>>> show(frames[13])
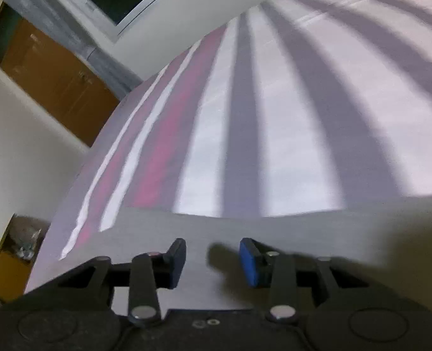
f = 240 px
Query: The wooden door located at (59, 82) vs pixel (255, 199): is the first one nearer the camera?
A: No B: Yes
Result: A
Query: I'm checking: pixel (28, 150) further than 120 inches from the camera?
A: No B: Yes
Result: A
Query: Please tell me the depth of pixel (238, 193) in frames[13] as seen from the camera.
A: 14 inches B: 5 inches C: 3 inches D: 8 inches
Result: D
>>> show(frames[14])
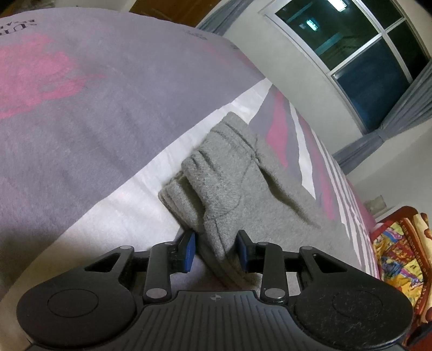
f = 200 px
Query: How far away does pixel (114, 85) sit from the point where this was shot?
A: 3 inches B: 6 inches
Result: B
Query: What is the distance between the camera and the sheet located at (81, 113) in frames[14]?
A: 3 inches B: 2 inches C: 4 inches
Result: C
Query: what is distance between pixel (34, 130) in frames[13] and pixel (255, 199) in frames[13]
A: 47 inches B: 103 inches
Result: B
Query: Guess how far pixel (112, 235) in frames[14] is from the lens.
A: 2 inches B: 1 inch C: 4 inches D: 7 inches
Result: C
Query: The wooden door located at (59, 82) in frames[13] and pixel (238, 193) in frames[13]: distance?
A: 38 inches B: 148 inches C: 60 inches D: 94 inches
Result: D
